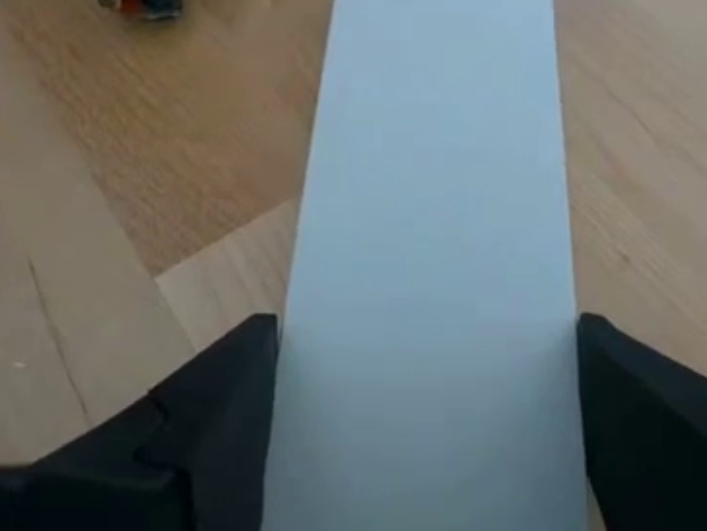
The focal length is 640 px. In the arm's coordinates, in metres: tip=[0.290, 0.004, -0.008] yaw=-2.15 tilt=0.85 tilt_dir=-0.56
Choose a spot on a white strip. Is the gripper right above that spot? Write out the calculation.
White strip: at (426, 469)
Where the gripper would land: (415, 344)
Offset right in the picture ≈ 0.000 m
Offset up in the picture ≈ -0.020 m
Picture right, in the arm's axes = (cos(yaw), sin(yaw)) = (cos(-2.15), sin(-2.15)) = (-0.547, -0.837)
Picture up, in the arm's axes = (-sin(yaw), cos(yaw)) = (0.837, -0.547)
Move = offset right · picture right + offset up · picture up = 0.000 · (-0.547, -0.837) + (-0.020) · (0.837, -0.547) = (-0.017, 0.011) m
New position = tip + move = (0.290, 0.004) + (-0.017, 0.011) = (0.273, 0.015) m
Distance to move = √((-0.017)² + 0.011²) = 0.02025 m
Lined up (within 0.02 m)? 0.02025 ≥ 0.02, so no
